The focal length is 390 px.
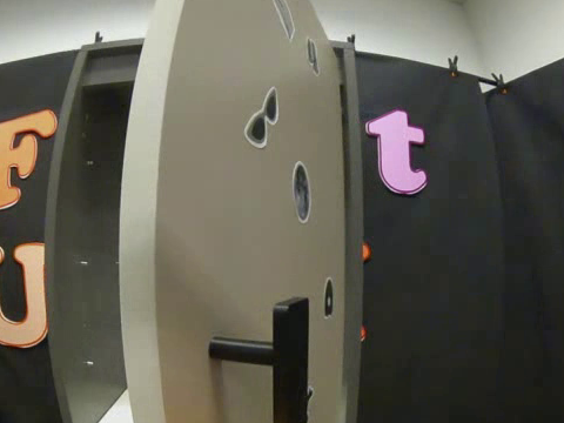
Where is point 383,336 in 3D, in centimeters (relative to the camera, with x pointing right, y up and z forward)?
(13.1, -17.7, 43.5)

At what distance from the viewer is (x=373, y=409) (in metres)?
0.41

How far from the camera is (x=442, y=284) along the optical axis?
1.508 feet

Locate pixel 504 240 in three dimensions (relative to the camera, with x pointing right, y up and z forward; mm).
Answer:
(336, -36, 492)

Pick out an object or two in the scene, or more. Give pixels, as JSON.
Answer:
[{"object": "door", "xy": [221, 229]}]

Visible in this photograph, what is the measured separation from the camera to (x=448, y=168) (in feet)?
1.62

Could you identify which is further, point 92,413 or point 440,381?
point 440,381

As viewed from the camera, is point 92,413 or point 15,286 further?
point 15,286

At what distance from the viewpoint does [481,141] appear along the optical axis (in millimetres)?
515

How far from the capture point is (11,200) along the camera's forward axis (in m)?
0.51

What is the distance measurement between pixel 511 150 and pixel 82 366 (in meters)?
0.61

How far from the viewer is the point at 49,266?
181mm

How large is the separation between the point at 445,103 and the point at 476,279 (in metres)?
0.30

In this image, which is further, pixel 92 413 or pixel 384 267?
pixel 384 267

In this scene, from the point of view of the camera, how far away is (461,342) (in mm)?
448

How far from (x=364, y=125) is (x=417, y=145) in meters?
0.08

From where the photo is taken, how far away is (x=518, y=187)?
0.48m

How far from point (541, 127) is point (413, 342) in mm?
403
